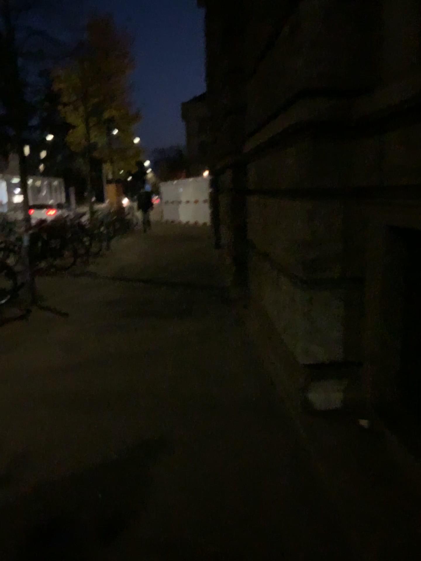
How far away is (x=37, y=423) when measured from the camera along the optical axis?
9.51ft

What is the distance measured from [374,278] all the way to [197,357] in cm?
178

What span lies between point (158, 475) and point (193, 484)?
0.63 ft

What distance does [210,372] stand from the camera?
353cm

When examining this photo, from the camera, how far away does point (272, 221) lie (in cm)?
318

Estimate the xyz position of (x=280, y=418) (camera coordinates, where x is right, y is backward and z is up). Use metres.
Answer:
(0.41, -2.74, -0.84)

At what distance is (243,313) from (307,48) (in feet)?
9.60

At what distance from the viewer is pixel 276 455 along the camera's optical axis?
2.38 metres

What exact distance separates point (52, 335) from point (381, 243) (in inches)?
135

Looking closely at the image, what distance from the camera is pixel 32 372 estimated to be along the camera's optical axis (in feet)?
12.3

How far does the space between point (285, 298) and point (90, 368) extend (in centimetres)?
173

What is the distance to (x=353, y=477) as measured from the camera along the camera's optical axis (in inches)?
83.7

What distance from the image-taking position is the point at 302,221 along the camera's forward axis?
2.69 metres

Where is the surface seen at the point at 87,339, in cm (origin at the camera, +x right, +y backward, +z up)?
(-117, -452, -63)

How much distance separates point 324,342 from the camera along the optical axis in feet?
8.95

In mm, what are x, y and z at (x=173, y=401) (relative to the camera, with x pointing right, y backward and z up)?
(-238, -3082, -831)

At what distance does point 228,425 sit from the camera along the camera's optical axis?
2725mm
